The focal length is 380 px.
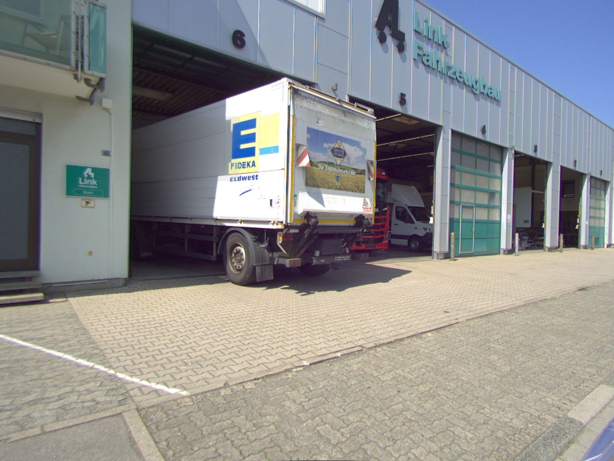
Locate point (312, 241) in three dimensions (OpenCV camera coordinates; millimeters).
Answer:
(108, 205, 7302)

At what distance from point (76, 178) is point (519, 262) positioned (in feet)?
45.5

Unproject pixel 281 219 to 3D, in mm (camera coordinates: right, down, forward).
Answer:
(-427, -191, 6585)

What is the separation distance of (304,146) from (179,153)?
3802 mm

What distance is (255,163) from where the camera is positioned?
278 inches

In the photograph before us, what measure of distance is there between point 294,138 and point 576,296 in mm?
6748

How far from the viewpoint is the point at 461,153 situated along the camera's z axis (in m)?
14.9

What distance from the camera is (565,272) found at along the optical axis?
1133cm

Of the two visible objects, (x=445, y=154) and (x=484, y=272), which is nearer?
(x=484, y=272)

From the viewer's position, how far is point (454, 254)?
1347cm

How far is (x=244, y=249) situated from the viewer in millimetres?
7515

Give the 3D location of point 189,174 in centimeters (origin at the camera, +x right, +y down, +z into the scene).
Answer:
(-266, -123, 874)

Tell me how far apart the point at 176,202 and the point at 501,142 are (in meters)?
13.9

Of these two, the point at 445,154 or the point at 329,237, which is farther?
the point at 445,154

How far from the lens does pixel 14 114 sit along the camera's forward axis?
618cm

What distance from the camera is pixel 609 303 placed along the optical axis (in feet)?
23.7

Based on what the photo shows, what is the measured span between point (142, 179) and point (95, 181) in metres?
3.91

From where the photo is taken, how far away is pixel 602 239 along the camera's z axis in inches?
1033

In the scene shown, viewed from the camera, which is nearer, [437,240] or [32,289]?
[32,289]

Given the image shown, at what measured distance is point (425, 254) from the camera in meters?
15.6

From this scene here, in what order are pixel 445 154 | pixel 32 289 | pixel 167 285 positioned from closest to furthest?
pixel 32 289, pixel 167 285, pixel 445 154

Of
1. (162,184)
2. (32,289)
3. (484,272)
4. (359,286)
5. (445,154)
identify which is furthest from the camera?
(445,154)

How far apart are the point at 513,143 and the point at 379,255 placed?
841cm
